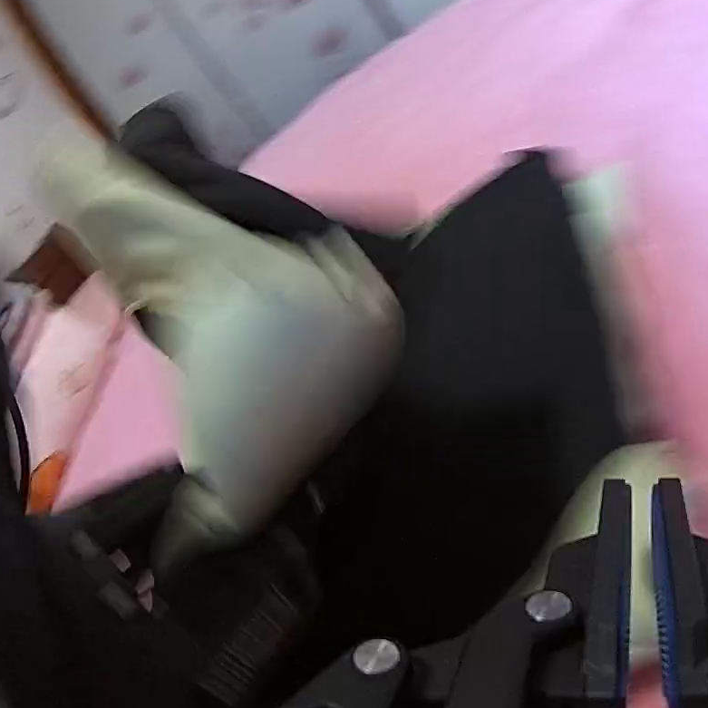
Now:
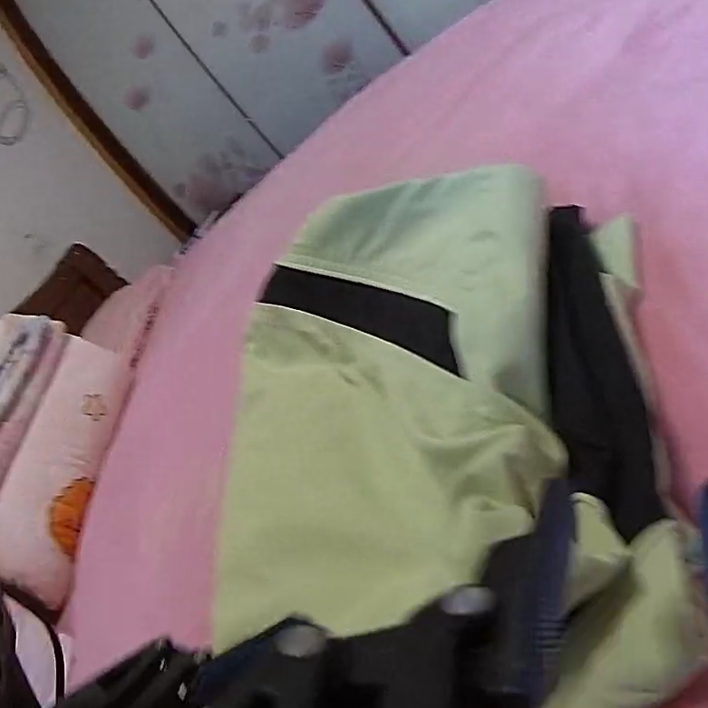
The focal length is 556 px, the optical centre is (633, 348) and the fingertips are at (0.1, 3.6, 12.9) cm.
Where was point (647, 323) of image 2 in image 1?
[644, 263]
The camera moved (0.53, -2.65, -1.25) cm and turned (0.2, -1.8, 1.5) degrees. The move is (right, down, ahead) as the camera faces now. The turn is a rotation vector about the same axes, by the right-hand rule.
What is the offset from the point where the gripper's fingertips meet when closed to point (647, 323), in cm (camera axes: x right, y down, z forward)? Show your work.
In image 1: (644, 263)
Lens distortion: small
Corrected for the turn = (644, 263) rotated by (-0.2, 1.8, -1.5) degrees = (659, 264)
Disparity in y = 264 − 323 = -59 px
Pixels from centre = 264 − 348 = -84 px
Depth = (focal length × move down − pixels from centre × move ahead) / disparity = (556 × (-2.65) − (-84) × (-1.25)) / (-59) = (-1473.4 − 105) / (-59) = -1578.4 / (-59) = 26.8 cm
Right of the camera = (x − centre x) × depth / focal length = (647 − 633) × 26.8 / 556 = 0.7 cm
Down from the camera = (y − centre y) × depth / focal length = (323 − 348) × 26.8 / 556 = -1.2 cm
Offset = (right, down, depth) − fingertips = (0.7, -1.2, 26.8) − (0.1, 3.6, 12.9) = (0.6, -4.8, 13.9) cm
Would the fingertips close on that exact spot? no
